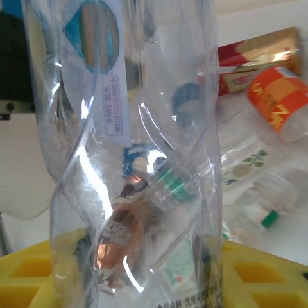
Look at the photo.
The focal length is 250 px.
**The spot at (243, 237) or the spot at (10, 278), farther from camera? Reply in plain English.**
The spot at (243, 237), by depth.

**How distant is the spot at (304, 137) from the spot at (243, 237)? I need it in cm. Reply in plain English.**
Somewhere around 13.9 cm.

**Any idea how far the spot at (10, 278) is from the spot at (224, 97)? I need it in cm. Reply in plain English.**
41.1 cm

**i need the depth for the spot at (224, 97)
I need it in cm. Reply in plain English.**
The camera is 42.0 cm from the spot at (224, 97).

